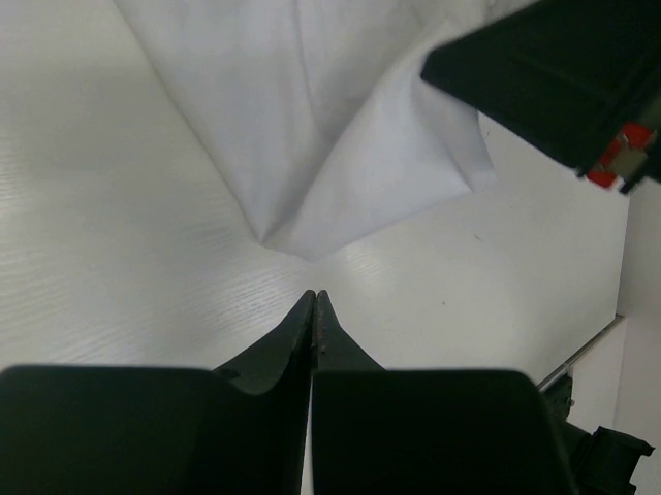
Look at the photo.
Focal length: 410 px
| the spot at pixel <327, 327> camera range | 10.7 centimetres |
| depth of the spot at pixel <213, 56> | 21.2 centimetres |
| more distant of the spot at pixel <23, 166> / the spot at pixel <113, 311> | the spot at pixel <113, 311> |
| distance camera to the spot at pixel <651, 388> | 67.5 centimetres |
| the spot at pixel <194, 223> to the spot at pixel <7, 126> dist | 9.1 centimetres |
| the spot at pixel <7, 126> distance from lens | 17.2 centimetres |
